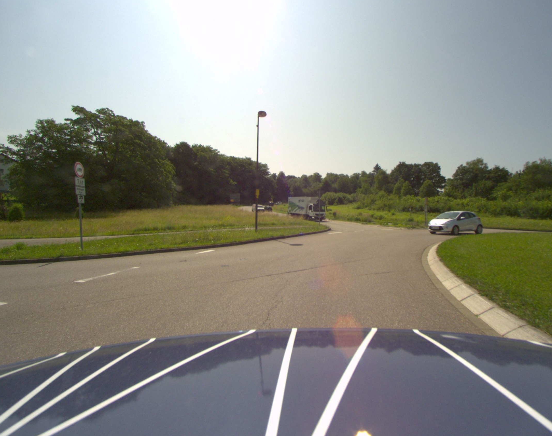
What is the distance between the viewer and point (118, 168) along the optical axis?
154 ft

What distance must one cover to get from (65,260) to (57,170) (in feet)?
154

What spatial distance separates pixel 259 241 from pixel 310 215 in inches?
866

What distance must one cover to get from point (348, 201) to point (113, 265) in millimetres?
75697

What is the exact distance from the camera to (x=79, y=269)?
756 centimetres

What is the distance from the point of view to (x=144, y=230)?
59.7 ft

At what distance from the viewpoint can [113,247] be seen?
38.1 feet

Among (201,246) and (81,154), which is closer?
(201,246)

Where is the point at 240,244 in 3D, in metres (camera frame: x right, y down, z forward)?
(-1.58, 1.26, 11.42)

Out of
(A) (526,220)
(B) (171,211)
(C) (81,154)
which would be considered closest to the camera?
(A) (526,220)

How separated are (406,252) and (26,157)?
5425 cm

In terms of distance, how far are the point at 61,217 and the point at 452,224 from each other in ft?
160

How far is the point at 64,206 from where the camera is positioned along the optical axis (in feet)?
144

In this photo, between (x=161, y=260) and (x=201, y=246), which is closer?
(x=161, y=260)

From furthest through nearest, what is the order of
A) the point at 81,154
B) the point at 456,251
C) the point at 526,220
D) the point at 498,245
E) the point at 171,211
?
the point at 81,154 → the point at 171,211 → the point at 526,220 → the point at 498,245 → the point at 456,251

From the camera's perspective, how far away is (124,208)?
49.1m

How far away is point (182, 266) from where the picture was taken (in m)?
7.63

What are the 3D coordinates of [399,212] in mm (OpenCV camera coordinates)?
(23730, -1039, 42896)

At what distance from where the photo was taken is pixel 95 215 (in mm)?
38863

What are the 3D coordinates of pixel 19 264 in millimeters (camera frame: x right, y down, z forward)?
(-7836, 1417, 8045)

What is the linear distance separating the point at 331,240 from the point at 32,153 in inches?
2078

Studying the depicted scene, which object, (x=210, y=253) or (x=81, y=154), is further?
(x=81, y=154)

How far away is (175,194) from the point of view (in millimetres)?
66369
